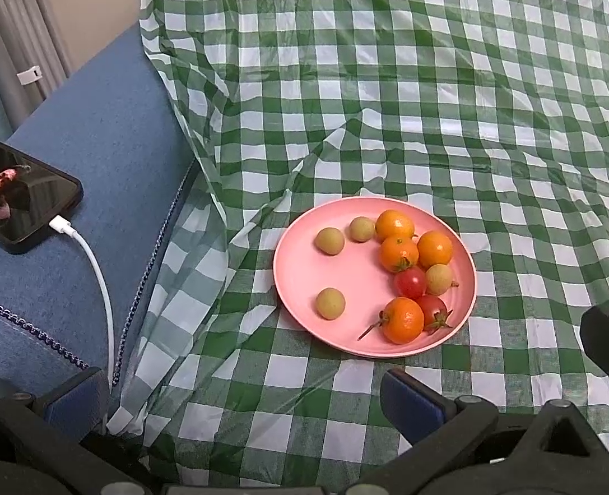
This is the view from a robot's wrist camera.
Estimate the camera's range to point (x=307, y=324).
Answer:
34.8cm
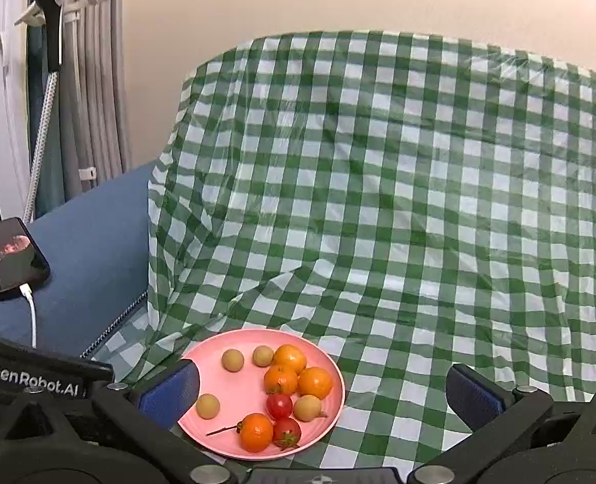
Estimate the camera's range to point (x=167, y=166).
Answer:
65.5cm
